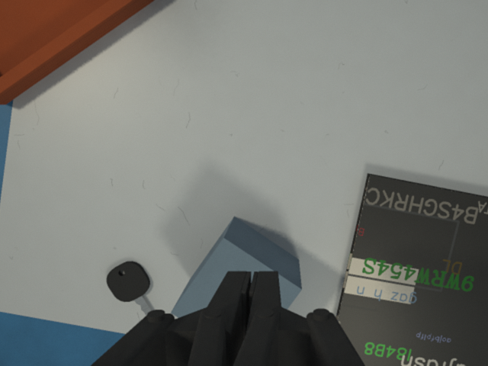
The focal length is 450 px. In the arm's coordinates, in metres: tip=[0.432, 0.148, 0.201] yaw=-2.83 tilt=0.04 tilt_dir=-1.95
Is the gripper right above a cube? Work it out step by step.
Cube: pixel (239, 256)
Where the gripper would land: (267, 214)
Gap right in the image ~ -0.013 m
Gap up in the image ~ -0.012 m
Image right, in the arm's axes = (cos(yaw), sin(yaw)) = (cos(-2.83), sin(-2.83)) = (-0.952, -0.307)
Image up, in the arm's axes = (-sin(yaw), cos(yaw)) = (0.307, -0.952)
Move = gap right * image right + gap up * image up = -0.013 * (-0.952, -0.307) + (-0.012) * (0.307, -0.952) = (0.009, 0.015) m
New position = tip + move = (0.432, 0.148) + (0.009, 0.015) = (0.441, 0.163) m
Distance to move = sqrt(0.009**2 + 0.015**2) = 0.017 m
Lined up (within 0.02 m)? 0.017 < 0.02, so yes
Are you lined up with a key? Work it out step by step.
Key: pixel (130, 284)
Where the gripper would land: (267, 214)
Gap right in the image ~ -0.090 m
Gap up in the image ~ -0.046 m
Image right, in the arm's axes = (cos(yaw), sin(yaw)) = (cos(-2.83), sin(-2.83)) = (-0.952, -0.307)
Image up, in the arm's axes = (-sin(yaw), cos(yaw)) = (0.307, -0.952)
Move = gap right * image right + gap up * image up = -0.090 * (-0.952, -0.307) + (-0.046) * (0.307, -0.952) = (0.072, 0.071) m
New position = tip + move = (0.432, 0.148) + (0.072, 0.071) = (0.504, 0.219) m
Distance to move = sqrt(0.072**2 + 0.071**2) = 0.101 m
Lined up (within 0.02 m)? 0.101 >= 0.02, so no
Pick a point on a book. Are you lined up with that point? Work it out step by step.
Book: pixel (448, 276)
Where the gripper would land: (267, 214)
Gap right in the image ~ 0.120 m
Gap up in the image ~ -0.041 m
Image right, in the arm's axes = (cos(yaw), sin(yaw)) = (cos(-2.83), sin(-2.83)) = (-0.952, -0.307)
Image up, in the arm's axes = (-sin(yaw), cos(yaw)) = (0.307, -0.952)
Move = gap right * image right + gap up * image up = 0.120 * (-0.952, -0.307) + (-0.041) * (0.307, -0.952) = (-0.127, 0.002) m
New position = tip + move = (0.432, 0.148) + (-0.127, 0.002) = (0.305, 0.150) m
Distance to move = sqrt((-0.127)**2 + 0.002**2) = 0.127 m
Lined up (within 0.02 m)? 0.127 >= 0.02, so no
